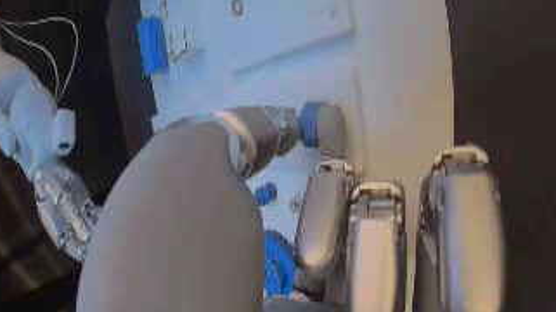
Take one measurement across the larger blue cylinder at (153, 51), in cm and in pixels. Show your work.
Actual size: about 5.8 cm
Edges: (150, 18), (156, 73)
Size in the image = sqrt((156 - 150)^2 + (73 - 18)^2) = 55 px
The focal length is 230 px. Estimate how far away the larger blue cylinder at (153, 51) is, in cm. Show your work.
Distance from the camera = focal length * actual size / size in the image = 230 * 5.8 / 55 = 24.3 cm
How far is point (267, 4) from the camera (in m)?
0.150
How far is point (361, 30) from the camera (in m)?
0.121
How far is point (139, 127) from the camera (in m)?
0.443
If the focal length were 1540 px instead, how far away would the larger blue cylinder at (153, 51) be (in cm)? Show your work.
Distance from the camera = focal length * actual size / size in the image = 1540 * 5.8 / 55 = 162.4 cm
